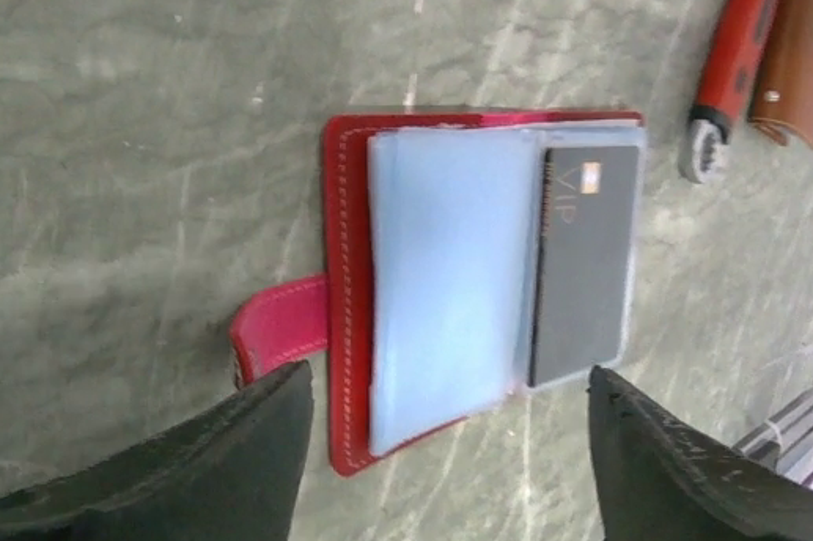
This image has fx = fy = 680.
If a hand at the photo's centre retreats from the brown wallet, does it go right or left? left
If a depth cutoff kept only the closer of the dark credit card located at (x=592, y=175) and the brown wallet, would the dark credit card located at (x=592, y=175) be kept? yes
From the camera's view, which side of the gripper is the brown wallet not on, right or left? left
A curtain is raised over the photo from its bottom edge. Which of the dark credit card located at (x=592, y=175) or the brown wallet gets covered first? the dark credit card
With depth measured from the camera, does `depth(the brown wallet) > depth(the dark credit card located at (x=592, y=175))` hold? yes
